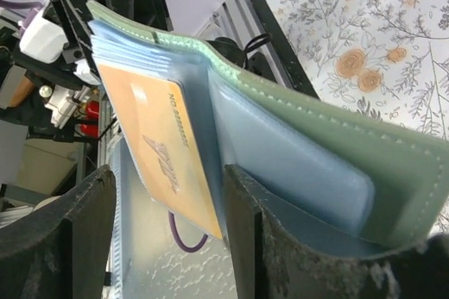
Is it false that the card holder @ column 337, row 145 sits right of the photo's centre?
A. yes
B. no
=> B.
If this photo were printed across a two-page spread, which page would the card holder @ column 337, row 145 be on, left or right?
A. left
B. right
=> B.
